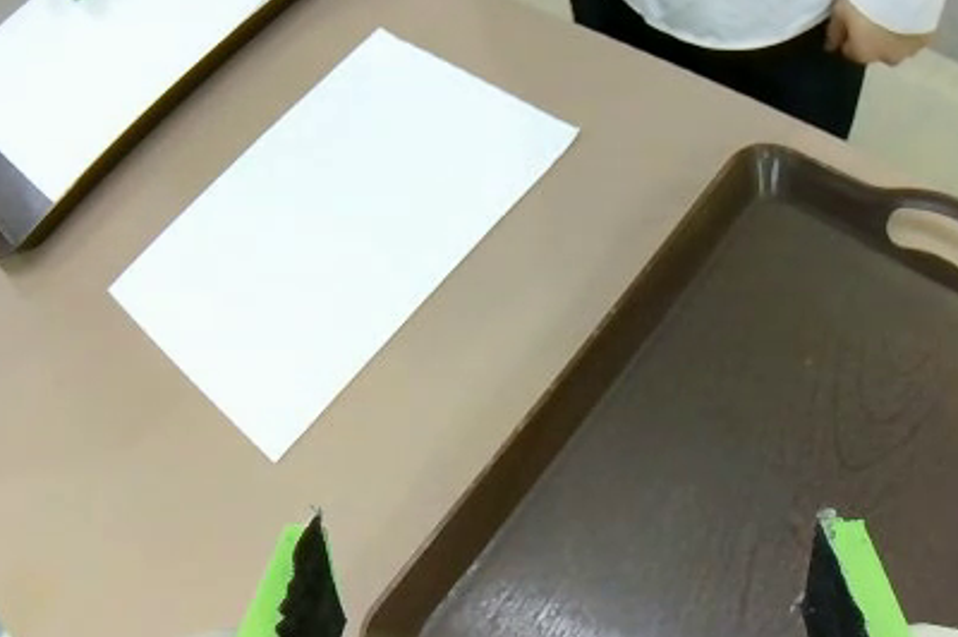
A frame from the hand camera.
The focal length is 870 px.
> I'm about to grab the white sheet at (310, 252). How wide is it? Use centimeters. Digits only.
30.6
> I need to know which is nearer the camera, the white sheet at (310, 252) or the dark brown handled tray at (592, 631).
dark brown handled tray
